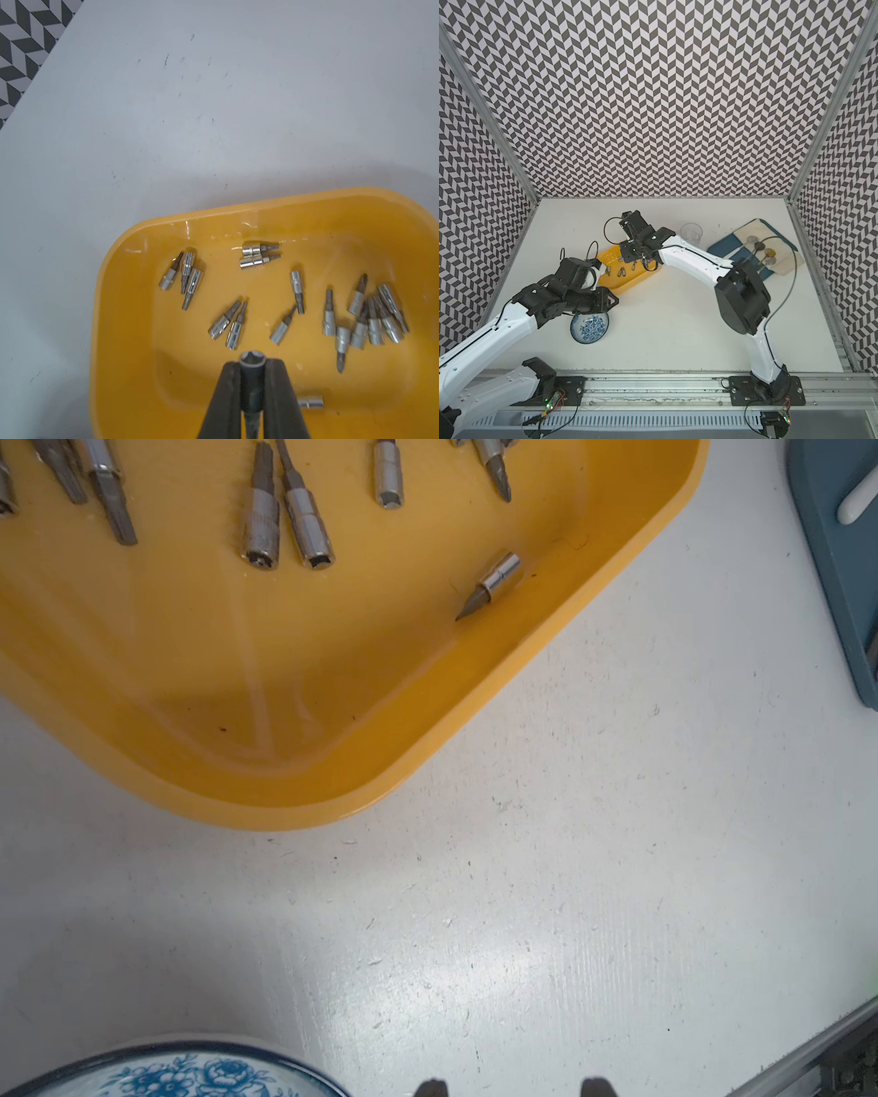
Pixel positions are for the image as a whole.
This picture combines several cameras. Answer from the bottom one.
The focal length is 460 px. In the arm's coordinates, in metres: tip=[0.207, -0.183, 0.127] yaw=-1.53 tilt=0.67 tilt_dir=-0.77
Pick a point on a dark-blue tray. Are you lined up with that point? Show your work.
Dark-blue tray: pixel (825, 574)
Where the gripper would land if lowered vertically: (344, 943)
Gap right in the image: about 0.356 m
Gap up in the image: about 0.217 m
Image right, in the arm's axes = (cos(yaw), sin(yaw)) = (cos(-1.53), sin(-1.53)) = (0.041, -0.999)
Image up, in the arm's axes = (-sin(yaw), cos(yaw)) = (0.999, 0.041)
Move = gap right * image right + gap up * image up = 0.356 * (0.041, -0.999) + 0.217 * (0.999, 0.041) = (0.231, -0.347) m
New position = tip + move = (0.207, -0.183) + (0.231, -0.347) = (0.438, -0.530) m
Distance to move = sqrt(0.231^2 + (-0.347)^2) = 0.417 m
Lined up (within 0.02 m)? 0.417 >= 0.02, so no
